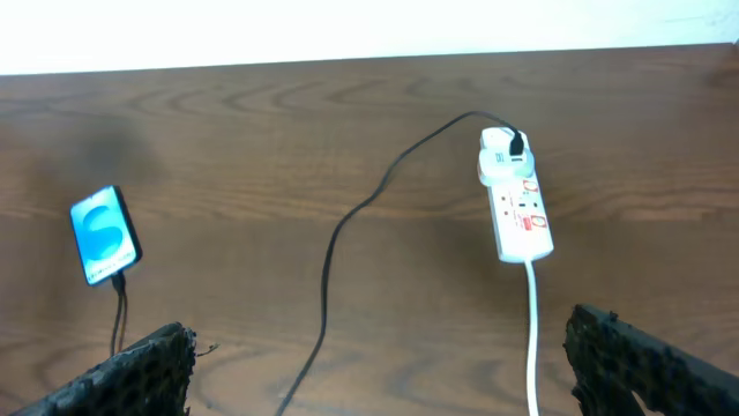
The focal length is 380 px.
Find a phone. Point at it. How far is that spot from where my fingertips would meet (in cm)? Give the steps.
Where the fingertips would meet: pixel (365, 343), depth ~ 9.5 cm
Phone: pixel (109, 247), depth ~ 53.6 cm
Forward = object depth - fingertip depth = 53.6 - 9.5 = 44.1 cm
Right of the fingertips ~ -37.0 cm
Down from the fingertips ~ 2.5 cm
Total distance = sqrt(forward**2 + right**2 + down**2) = sqrt(44.1**2 + (-37.0)**2 + 2.5**2) = 57.6 cm
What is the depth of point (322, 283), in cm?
48.6
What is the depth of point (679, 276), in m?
0.44
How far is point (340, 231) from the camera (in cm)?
52.2
